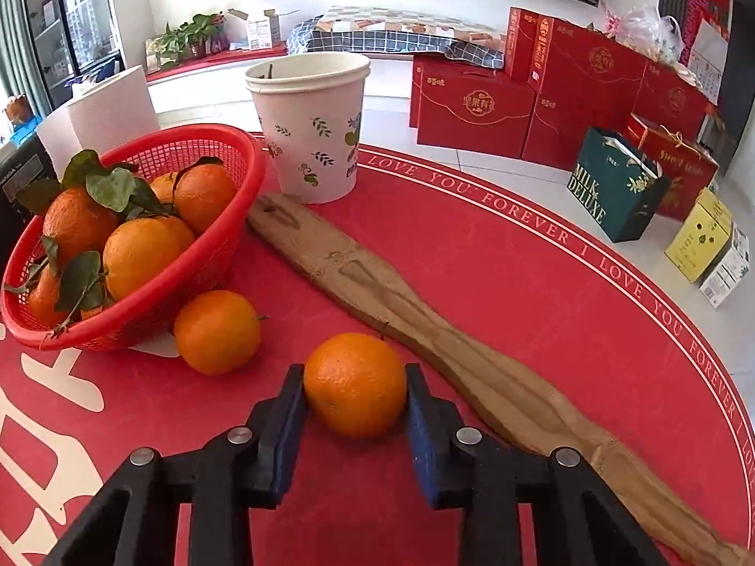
The depth of the white cup is 14.1 centimeters.
A gripper closing on the orange seen at (353, 374) needs an opening of about 3.3 centimeters.
The long wooden back scratcher seen at (511, 399) lies at a distance from the white cup seen at (311, 100) of about 15.7 centimeters.
